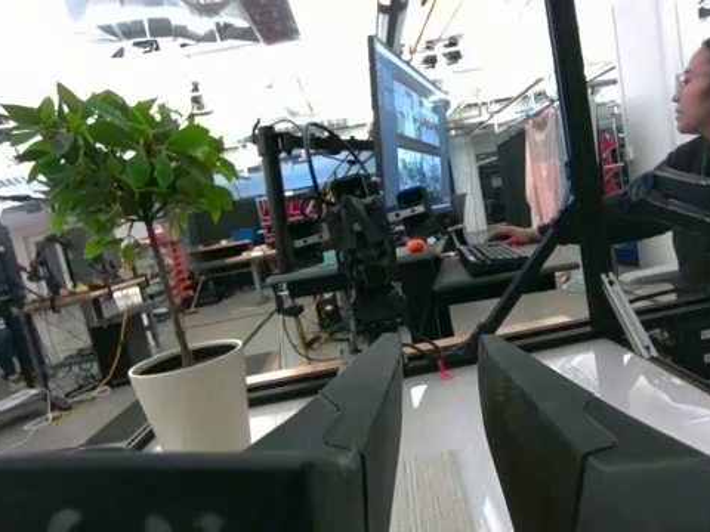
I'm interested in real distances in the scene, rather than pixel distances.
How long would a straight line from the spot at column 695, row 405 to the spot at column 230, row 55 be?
4177 mm
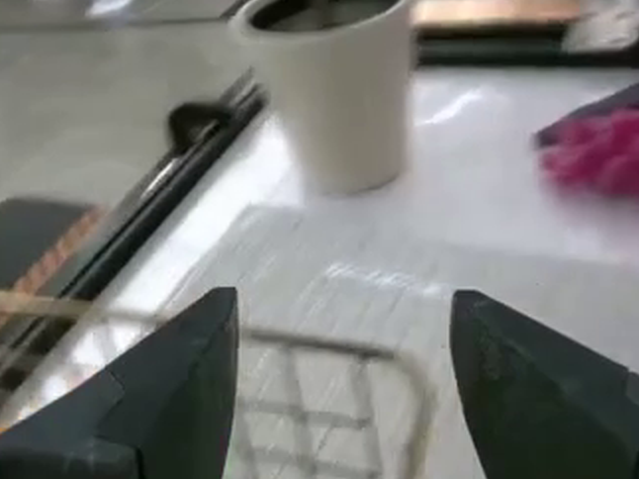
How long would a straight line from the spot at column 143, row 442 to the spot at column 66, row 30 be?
4002 mm
